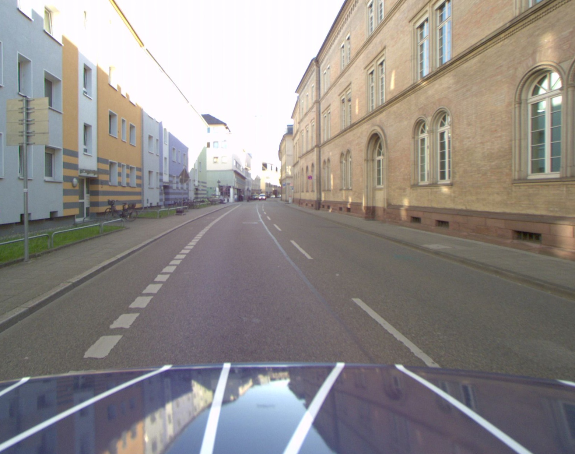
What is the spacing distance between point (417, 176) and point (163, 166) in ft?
67.2

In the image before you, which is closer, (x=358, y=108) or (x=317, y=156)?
(x=358, y=108)

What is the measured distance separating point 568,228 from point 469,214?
332 cm

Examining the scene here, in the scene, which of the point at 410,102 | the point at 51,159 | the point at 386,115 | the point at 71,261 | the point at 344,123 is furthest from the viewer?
the point at 344,123

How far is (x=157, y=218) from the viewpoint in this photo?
18661mm

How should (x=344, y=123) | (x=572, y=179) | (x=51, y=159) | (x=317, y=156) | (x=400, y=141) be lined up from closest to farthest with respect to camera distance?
(x=572, y=179) < (x=51, y=159) < (x=400, y=141) < (x=344, y=123) < (x=317, y=156)

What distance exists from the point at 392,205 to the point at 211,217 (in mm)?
11692

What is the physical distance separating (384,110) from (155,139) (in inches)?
674

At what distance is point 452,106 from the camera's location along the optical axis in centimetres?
1220

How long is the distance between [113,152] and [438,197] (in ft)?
51.5

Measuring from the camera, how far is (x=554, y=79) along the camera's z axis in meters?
8.91

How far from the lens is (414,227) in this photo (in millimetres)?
14974

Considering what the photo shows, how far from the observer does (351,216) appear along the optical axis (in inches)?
908

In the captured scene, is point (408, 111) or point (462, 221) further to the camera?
point (408, 111)

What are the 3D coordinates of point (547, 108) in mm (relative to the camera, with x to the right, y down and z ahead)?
(6024, -2859, 8970)

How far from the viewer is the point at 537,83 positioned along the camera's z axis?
923 centimetres

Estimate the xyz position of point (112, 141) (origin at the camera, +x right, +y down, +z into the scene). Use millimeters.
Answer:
(-9683, -4677, 16851)

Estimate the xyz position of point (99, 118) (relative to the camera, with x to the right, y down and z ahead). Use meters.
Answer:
(-9.45, -5.42, 15.07)

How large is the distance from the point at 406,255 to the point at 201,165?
4005cm

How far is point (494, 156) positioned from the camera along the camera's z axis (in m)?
10.5

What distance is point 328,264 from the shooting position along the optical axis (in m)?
8.21

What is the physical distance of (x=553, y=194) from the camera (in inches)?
348

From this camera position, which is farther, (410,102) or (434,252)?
(410,102)
